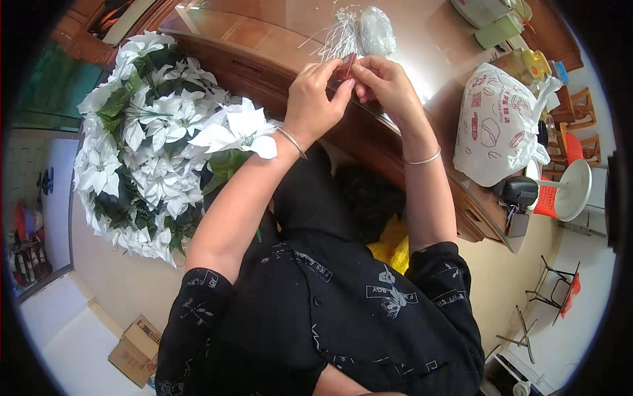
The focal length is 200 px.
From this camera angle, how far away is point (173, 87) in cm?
37.8

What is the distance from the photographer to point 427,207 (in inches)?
10.61

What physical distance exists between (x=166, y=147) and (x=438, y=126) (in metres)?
0.66

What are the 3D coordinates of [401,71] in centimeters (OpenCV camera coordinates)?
(12.1, -17.6, 21.6)

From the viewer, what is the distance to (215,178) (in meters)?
0.35

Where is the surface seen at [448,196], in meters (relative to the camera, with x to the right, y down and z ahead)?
(0.200, -0.007, 0.252)

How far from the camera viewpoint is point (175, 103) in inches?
14.35

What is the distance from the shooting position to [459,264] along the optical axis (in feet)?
0.77

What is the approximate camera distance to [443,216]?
25.8 centimetres

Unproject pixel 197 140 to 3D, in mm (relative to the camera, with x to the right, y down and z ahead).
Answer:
(-174, -91, 258)

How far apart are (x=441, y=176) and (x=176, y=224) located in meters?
0.77

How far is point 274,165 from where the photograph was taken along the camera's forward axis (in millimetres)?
257

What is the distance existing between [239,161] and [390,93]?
224 millimetres

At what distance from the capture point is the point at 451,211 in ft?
0.84

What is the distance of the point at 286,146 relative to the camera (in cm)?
25.4

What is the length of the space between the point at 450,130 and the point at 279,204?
0.38 m
